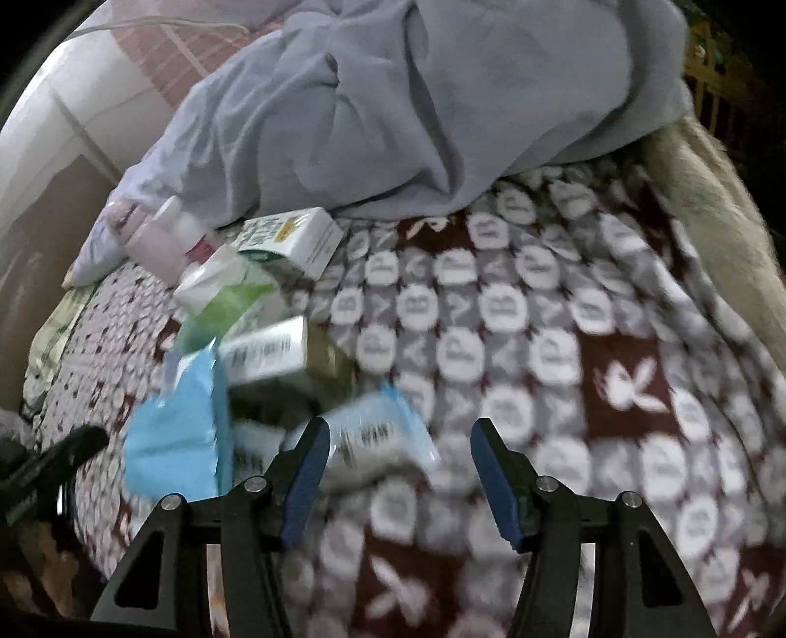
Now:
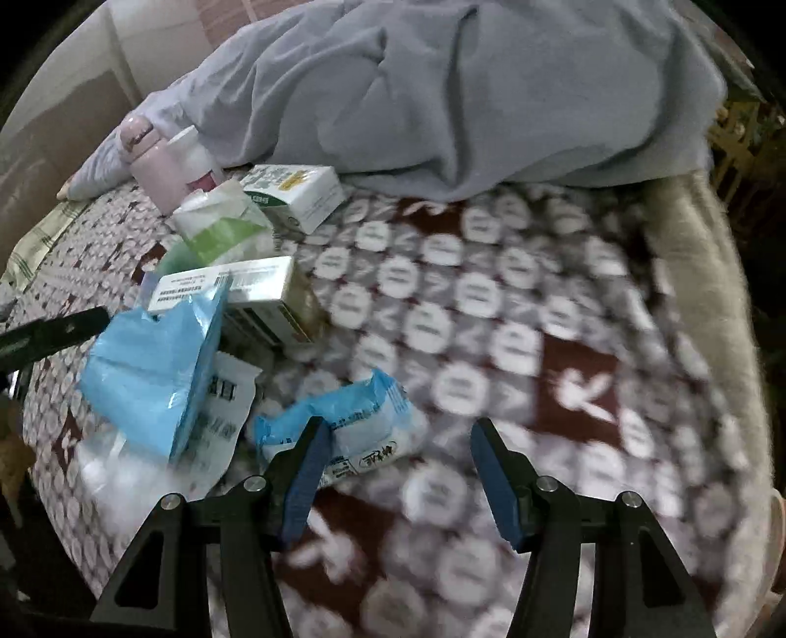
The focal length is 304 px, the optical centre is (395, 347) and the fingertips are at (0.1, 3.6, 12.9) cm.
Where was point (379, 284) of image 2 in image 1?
[401, 318]
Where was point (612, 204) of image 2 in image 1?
[613, 171]
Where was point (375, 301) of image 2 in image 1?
[400, 337]
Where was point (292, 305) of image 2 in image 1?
[316, 364]
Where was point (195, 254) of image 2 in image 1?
[207, 327]
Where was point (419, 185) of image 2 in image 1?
[414, 202]
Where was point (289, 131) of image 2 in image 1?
[269, 178]
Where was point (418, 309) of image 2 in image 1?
[446, 337]
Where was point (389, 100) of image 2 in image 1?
[358, 122]
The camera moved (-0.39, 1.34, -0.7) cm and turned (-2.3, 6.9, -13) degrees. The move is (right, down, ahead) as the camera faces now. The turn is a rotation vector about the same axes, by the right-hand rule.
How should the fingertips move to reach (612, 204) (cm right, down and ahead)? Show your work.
Same point in image 1: (613, 171)
Lens distortion: too large to triangulate
Depth by eye ≈ 16.2 cm
Right of the camera ≈ 16.0 cm
Down from the camera ≈ -10.6 cm
From the fingertips = (right, down, depth) - fingertips = (16.0, -10.6, 16.2) - (0.1, 3.6, 12.9) = (15.9, -14.2, 3.3) cm
Would the fingertips close on that exact spot? no
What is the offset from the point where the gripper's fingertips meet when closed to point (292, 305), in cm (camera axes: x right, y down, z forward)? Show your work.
Same point in image 1: (316, 364)
Lens distortion: too large to triangulate
Depth by eye ≈ 13.9 cm
Right of the camera ≈ -5.0 cm
Down from the camera ≈ -2.0 cm
From the fingertips = (right, down, depth) - fingertips = (-5.0, -2.0, 13.9) - (0.1, 3.6, 12.9) = (-5.1, -5.6, 1.0) cm
Would the fingertips close on that exact spot? no
